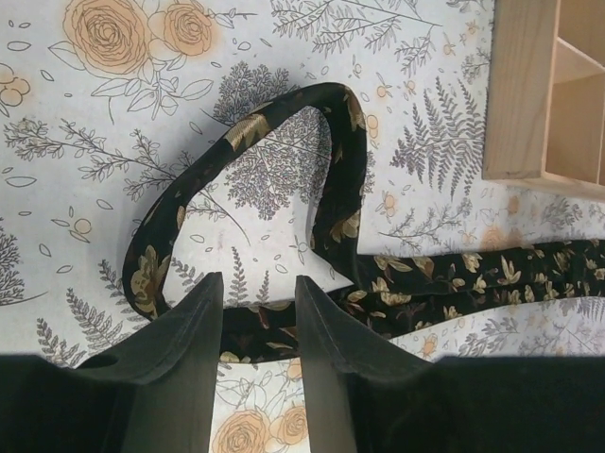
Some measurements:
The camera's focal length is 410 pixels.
1. Is the wooden box at (575, 145) less than 20 centimetres from where the fingers end? Answer in JSON.
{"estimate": false}
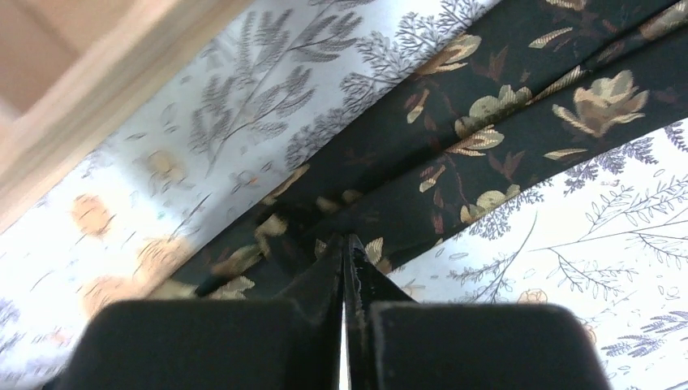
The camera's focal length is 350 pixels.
2. Is the wooden box at (94, 52) less than 4.5 centimetres from where the fingers end? Answer in JSON.
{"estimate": false}
